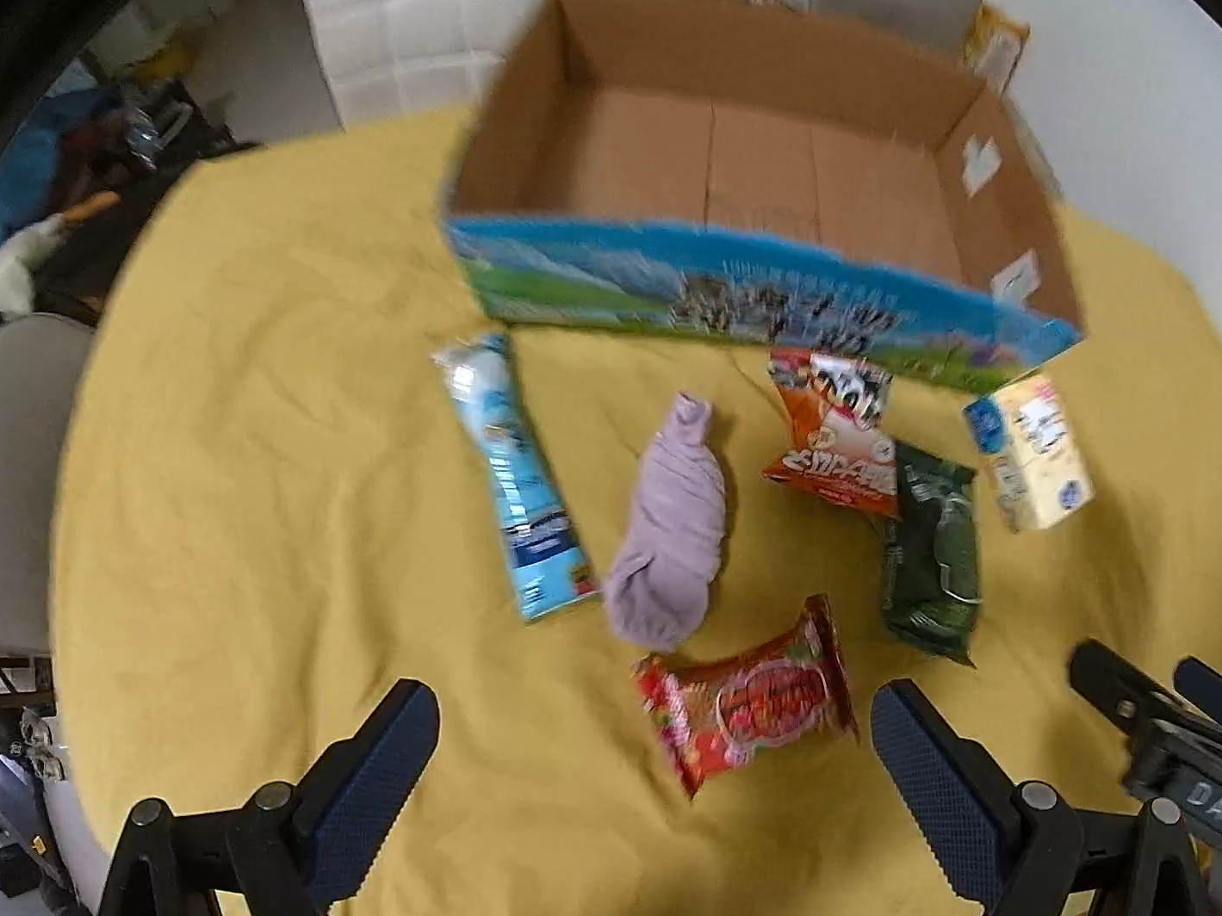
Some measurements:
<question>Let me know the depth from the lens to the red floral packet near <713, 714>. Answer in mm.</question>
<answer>251 millimeters.</answer>
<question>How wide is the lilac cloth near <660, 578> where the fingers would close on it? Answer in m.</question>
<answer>0.045 meters.</answer>
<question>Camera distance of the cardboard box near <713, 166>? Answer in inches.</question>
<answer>11.9 inches.</answer>
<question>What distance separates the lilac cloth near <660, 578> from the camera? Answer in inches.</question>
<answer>9.8 inches.</answer>
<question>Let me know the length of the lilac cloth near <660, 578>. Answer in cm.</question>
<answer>12.3 centimeters.</answer>
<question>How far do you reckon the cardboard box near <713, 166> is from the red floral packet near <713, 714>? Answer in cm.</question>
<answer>34.6 centimeters.</answer>
